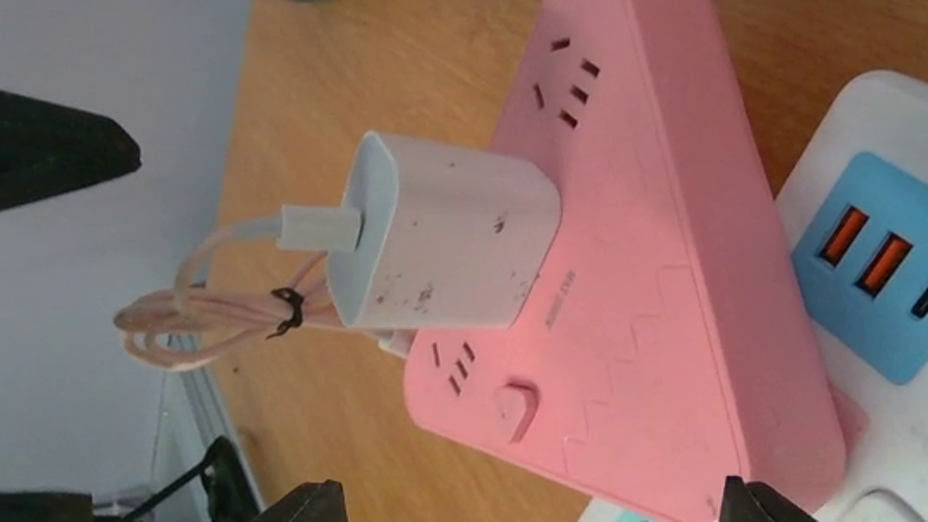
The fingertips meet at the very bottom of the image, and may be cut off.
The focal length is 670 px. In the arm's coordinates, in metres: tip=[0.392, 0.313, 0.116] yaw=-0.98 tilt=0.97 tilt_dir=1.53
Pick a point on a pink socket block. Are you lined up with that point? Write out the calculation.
Pink socket block: pixel (654, 372)
Spot straight below the gripper: (704, 473)
Gap right in the picture ≈ -0.013 m
Gap up in the picture ≈ 0.018 m
Picture right, in the arm's axes = (cos(yaw), sin(yaw)) = (cos(-0.98), sin(-0.98)) = (0.557, -0.830)
Picture up, in the arm's axes = (-sin(yaw), cos(yaw)) = (0.830, 0.557)
Move = gap right × picture right + gap up × picture up = -0.013 × (0.557, -0.830) + 0.018 × (0.830, 0.557) = (0.008, 0.021) m
Target = tip + move = (0.392, 0.313) + (0.008, 0.021) = (0.400, 0.334) m
Length of the move = √(0.008² + 0.021²) = 0.022 m
Lined up (within 0.02 m)? 0.022 ≥ 0.02, so no
